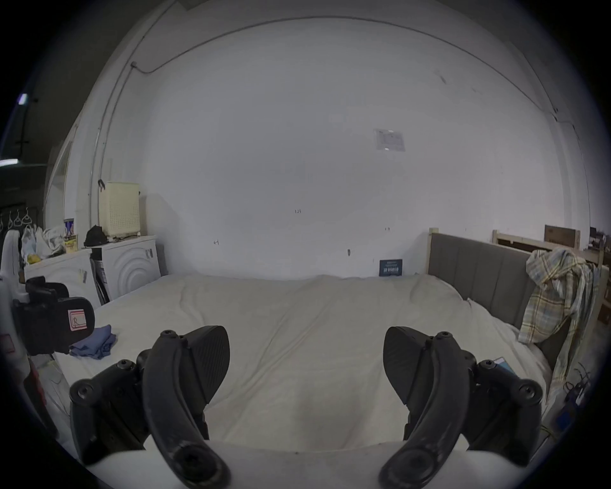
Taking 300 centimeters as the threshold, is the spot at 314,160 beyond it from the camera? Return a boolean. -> False
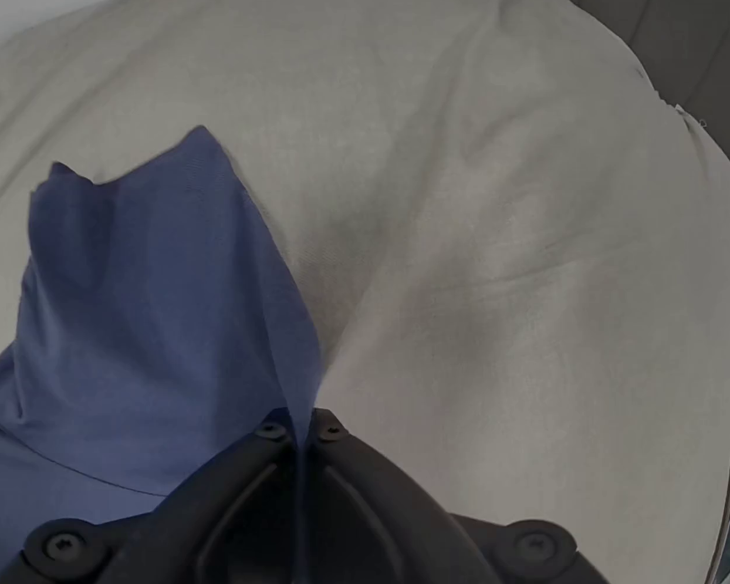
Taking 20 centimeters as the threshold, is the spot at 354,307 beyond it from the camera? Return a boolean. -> False
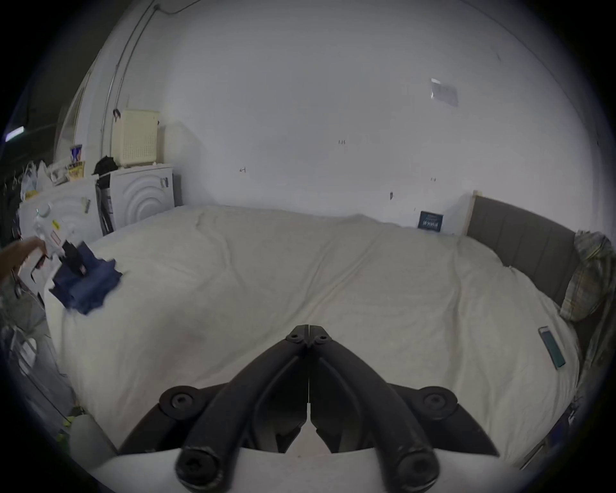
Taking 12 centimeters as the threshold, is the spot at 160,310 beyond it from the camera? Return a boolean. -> True
